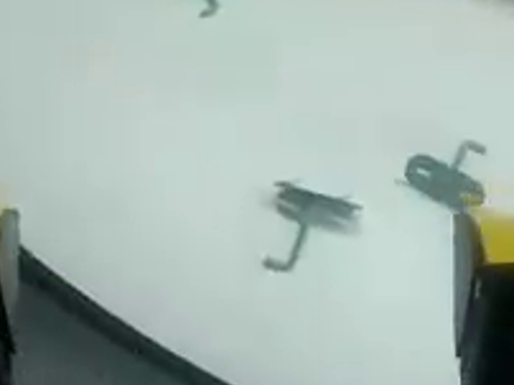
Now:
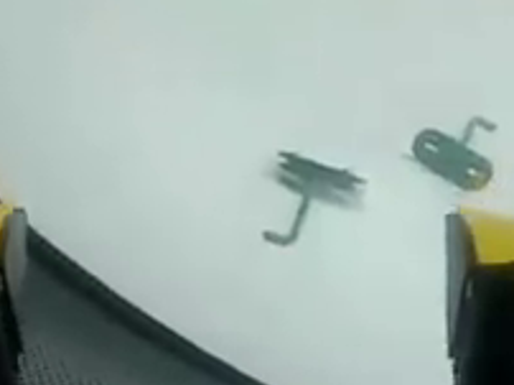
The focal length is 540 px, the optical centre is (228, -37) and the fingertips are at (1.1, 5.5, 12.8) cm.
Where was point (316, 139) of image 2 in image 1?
[312, 168]
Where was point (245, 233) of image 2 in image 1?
[244, 260]
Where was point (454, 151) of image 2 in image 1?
[446, 176]
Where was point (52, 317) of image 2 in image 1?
[52, 339]
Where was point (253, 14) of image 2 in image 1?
[245, 49]
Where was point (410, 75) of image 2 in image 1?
[401, 102]
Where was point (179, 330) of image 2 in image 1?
[178, 350]
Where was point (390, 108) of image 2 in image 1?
[382, 135]
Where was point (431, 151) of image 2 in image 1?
[424, 176]
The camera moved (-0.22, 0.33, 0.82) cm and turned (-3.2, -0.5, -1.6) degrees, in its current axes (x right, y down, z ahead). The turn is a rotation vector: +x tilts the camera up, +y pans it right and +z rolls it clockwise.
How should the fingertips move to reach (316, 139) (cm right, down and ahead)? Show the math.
In image 1: (312, 168)
Lens distortion: too large to triangulate
Depth ≈ 26.2 cm
Right of the camera ≈ 4.5 cm
Down from the camera ≈ 8.9 cm
From the fingertips = (right, down, depth) − fingertips = (4.5, 8.9, 26.2) − (1.1, 5.5, 12.8) = (3.4, 3.4, 13.4) cm
Between the fingers? no
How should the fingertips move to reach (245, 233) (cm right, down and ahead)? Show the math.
In image 1: (244, 260)
Lens distortion: too large to triangulate
Depth ≈ 22.9 cm
Right of the camera ≈ 0.8 cm
Down from the camera ≈ 12.5 cm
From the fingertips = (right, down, depth) − fingertips = (0.8, 12.5, 22.9) − (1.1, 5.5, 12.8) = (-0.3, 7.0, 10.1) cm
Between the fingers? no
